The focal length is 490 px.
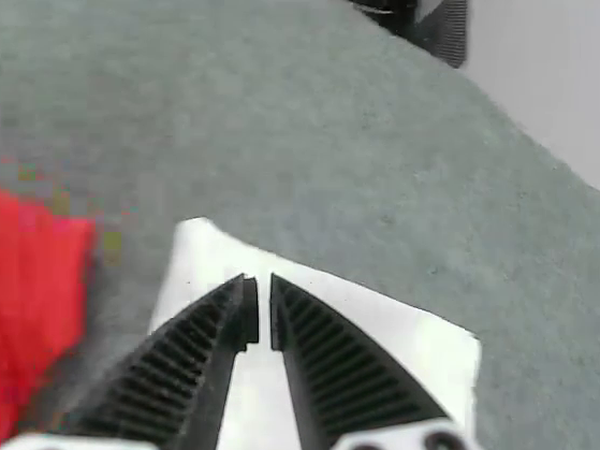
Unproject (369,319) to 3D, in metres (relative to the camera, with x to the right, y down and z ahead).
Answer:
(0.036, 0.049, 0.253)

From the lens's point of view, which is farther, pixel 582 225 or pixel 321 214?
pixel 582 225

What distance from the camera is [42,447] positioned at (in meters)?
0.074

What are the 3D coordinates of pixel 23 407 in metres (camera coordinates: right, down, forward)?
(-0.106, 0.070, 0.184)

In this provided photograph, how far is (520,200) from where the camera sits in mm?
386

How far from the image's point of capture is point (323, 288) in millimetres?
246

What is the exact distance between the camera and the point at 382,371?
9.7cm

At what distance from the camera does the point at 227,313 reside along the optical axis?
0.392 feet

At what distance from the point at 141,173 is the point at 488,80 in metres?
0.849

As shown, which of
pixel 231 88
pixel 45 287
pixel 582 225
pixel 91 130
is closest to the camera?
pixel 45 287

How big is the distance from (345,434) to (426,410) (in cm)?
1.5

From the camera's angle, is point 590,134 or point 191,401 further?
point 590,134

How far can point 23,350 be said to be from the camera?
0.183 m

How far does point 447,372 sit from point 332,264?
0.084 metres

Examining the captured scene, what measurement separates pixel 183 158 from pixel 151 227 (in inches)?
1.67

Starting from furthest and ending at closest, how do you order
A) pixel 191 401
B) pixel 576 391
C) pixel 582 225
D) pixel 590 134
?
1. pixel 590 134
2. pixel 582 225
3. pixel 576 391
4. pixel 191 401

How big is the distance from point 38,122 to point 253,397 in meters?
0.159

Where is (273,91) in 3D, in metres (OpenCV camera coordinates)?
(-0.016, -0.082, 0.299)

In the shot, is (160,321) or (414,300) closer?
(160,321)

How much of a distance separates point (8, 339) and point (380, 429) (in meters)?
0.156

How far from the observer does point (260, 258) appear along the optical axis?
0.237 meters

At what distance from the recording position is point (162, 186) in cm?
24.2

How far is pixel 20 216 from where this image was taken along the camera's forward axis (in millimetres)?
193
